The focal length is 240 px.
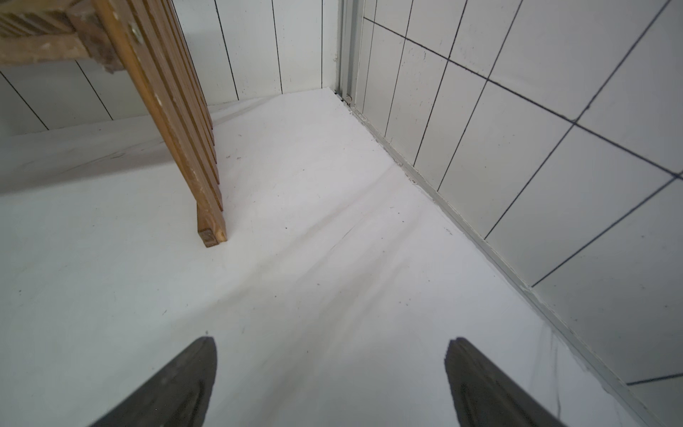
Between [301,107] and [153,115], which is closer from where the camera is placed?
[153,115]

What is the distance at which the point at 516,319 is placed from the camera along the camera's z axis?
0.17m

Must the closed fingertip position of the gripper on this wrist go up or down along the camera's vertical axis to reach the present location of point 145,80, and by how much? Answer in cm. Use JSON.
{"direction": "up", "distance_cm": 10.9}

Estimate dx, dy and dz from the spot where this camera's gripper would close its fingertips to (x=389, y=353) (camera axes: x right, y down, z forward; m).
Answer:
(0.036, 0.032, 0.056)

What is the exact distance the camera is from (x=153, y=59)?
0.431 ft

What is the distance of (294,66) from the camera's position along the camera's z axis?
0.41 meters

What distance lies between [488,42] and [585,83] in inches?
3.63

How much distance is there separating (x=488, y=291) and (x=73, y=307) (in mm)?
300

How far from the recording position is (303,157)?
288mm

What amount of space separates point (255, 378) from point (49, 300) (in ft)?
0.53

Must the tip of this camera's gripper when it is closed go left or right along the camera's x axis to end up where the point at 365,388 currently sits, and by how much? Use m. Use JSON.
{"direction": "right", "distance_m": 0.019}

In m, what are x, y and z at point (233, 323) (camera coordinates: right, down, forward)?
(-0.066, 0.069, 0.161)

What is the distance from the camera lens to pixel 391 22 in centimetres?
33.5

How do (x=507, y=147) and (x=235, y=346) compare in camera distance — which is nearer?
(x=235, y=346)

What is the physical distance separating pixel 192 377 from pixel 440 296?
160 mm

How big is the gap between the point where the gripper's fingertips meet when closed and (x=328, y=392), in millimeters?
62

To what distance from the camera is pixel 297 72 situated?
421 mm

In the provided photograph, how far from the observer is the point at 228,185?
251mm

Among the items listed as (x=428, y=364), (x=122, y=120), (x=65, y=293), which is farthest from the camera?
(x=122, y=120)

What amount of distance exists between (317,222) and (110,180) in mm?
227

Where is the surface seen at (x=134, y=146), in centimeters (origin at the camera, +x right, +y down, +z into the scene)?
(-24.4, -7.8, 29.6)

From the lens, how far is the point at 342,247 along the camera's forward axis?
202 mm

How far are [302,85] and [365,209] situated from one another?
311 millimetres

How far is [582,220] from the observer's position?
0.19m

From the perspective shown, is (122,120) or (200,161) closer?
(200,161)

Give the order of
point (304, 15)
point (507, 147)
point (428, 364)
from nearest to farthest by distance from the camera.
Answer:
point (428, 364) < point (507, 147) < point (304, 15)

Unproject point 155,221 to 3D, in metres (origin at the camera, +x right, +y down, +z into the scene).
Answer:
(-0.159, 0.007, 0.217)
